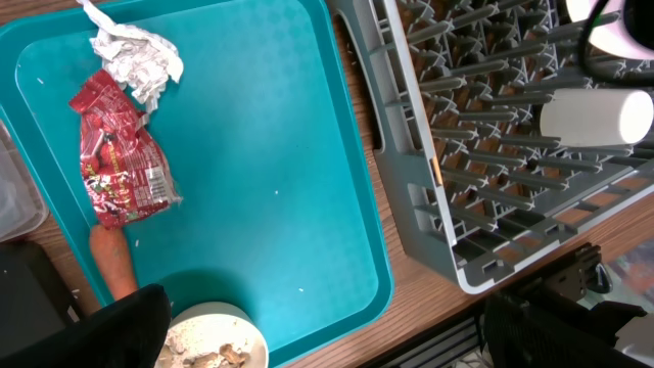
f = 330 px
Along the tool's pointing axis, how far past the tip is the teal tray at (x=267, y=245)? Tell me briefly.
Close to 0.237 metres.
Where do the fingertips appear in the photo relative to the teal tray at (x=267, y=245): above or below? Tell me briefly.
The fingertips appear below the teal tray at (x=267, y=245) in the photo.
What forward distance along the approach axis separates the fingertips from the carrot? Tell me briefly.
It's 0.175 metres.
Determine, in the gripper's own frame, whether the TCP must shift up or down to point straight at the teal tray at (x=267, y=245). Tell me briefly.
The gripper should go down.
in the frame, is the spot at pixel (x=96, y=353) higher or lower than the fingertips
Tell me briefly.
The spot at pixel (x=96, y=353) is lower in the frame.
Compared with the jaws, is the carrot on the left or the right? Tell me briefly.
Left, judging by the image.
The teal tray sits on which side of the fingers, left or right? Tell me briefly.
Left, that's it.
